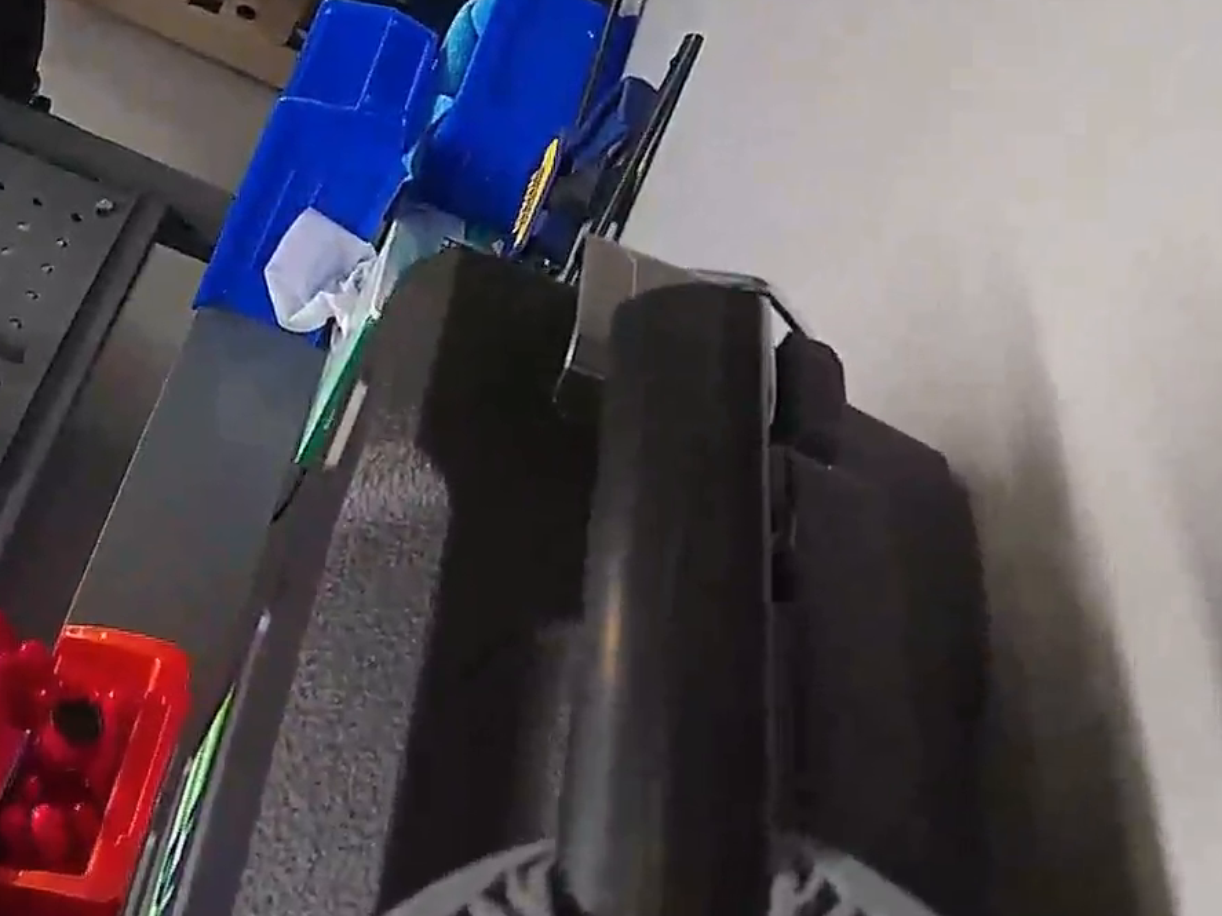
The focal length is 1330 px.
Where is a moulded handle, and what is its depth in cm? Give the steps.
Pixel: (660, 615)
Edges: (565, 750), (772, 750)
Size in the image = 772 - 565 = 207 px
Actual size ≈ 2.0 cm
Distance = focal length * actual size / size in the image = 1330 * 2.0 / 207 = 12.9 cm
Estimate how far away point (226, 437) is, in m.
0.750
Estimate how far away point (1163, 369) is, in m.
0.217
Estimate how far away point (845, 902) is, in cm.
11.1
